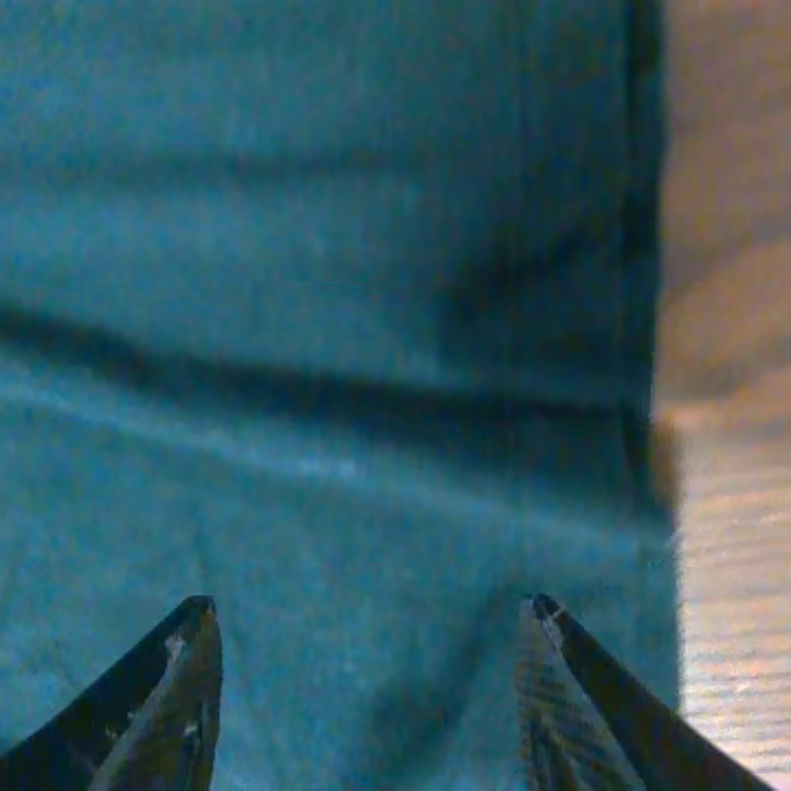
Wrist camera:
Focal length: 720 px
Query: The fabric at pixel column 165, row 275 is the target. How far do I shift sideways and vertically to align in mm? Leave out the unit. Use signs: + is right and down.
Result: [-48, -26]
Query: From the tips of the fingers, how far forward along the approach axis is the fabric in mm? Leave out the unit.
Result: 94
